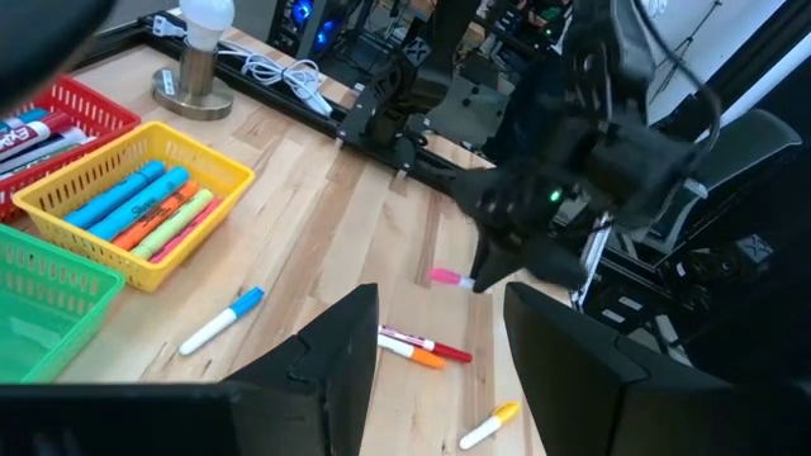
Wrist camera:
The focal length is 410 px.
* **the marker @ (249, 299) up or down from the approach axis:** down
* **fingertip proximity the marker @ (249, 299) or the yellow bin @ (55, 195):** marker
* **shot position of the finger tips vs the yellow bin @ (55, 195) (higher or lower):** lower
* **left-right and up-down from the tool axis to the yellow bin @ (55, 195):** 11.3 inches left / 1.0 inches down
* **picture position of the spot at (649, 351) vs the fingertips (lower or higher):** lower
